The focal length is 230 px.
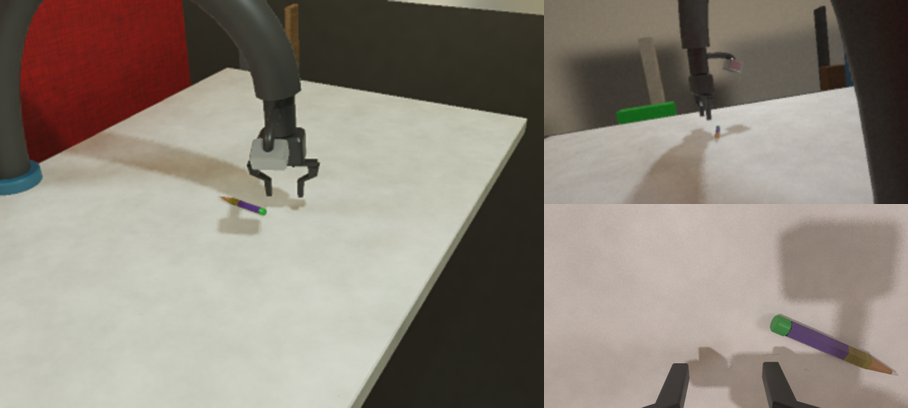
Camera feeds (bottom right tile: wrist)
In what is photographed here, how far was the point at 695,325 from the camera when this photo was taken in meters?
0.136

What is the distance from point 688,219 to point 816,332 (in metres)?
0.091

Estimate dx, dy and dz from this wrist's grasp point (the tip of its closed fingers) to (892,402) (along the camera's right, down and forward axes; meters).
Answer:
(0.115, 0.034, 0.042)

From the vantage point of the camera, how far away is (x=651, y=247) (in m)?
0.117

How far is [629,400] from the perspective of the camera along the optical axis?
0.162m

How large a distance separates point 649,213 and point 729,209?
0.125 ft

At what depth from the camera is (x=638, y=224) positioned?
0.113 m

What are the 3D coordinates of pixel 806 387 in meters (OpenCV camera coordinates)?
(0.053, 0.055, 0.155)

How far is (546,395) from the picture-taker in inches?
6.38

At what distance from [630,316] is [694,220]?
6.6cm

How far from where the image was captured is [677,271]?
0.123m

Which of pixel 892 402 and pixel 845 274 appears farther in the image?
pixel 892 402

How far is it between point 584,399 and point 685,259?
0.127m

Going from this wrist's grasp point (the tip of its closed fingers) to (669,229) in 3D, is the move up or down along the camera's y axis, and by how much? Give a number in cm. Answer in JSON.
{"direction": "up", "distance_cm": 7.1}

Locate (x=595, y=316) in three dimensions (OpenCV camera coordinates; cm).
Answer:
(-7.6, 0.6, 13.5)

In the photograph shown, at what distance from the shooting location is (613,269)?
123mm

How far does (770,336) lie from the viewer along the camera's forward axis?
138mm

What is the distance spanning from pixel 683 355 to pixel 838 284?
9.9 centimetres

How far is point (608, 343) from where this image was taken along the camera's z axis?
14.2 cm

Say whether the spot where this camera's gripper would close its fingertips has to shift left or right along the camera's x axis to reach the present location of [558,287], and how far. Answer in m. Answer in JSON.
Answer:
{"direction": "left", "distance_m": 0.092}

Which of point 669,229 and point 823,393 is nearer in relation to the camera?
point 669,229

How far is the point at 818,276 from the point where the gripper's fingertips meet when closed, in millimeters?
69

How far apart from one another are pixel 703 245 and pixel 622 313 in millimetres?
62

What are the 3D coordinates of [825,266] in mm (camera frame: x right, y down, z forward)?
(51, -20, 120)
